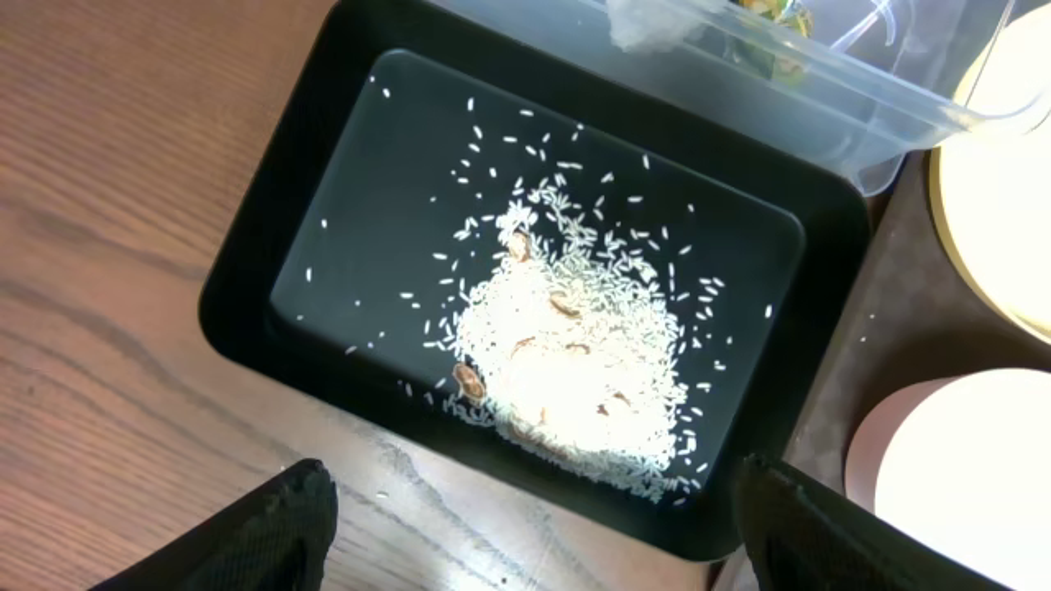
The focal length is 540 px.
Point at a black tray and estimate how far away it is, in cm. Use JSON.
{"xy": [352, 173], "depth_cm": 28.3}
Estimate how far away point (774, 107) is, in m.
0.217
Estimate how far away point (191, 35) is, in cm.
29.1
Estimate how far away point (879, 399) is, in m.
0.276
